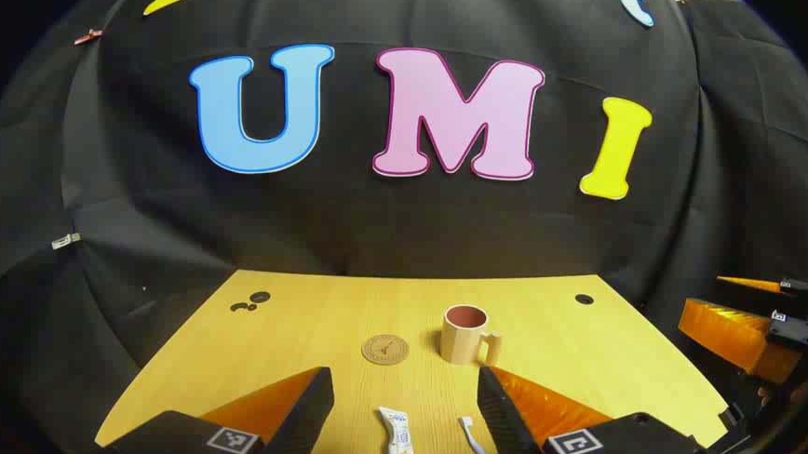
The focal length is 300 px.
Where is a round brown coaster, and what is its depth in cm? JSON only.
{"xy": [384, 350], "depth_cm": 51.6}
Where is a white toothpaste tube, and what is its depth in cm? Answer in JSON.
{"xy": [397, 447], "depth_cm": 30.2}
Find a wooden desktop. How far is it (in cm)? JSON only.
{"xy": [299, 336], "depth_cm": 54.0}
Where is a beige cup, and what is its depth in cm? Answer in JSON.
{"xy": [467, 334], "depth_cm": 46.1}
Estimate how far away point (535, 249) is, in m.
0.76
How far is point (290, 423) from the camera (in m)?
0.09
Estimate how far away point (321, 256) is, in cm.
75.6
